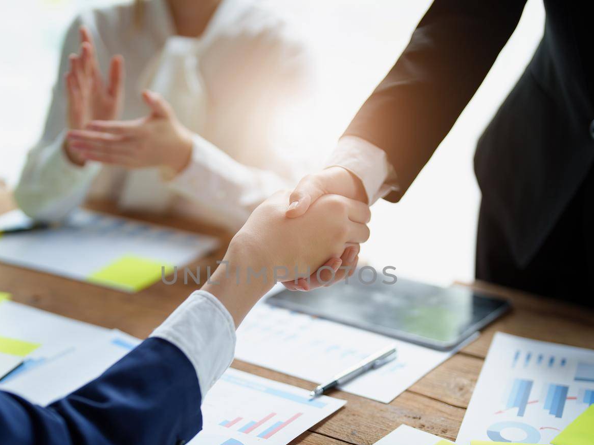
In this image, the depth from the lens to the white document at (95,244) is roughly forty-nine inches.
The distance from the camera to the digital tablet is forty-two inches.
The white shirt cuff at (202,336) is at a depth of thirty-one inches.
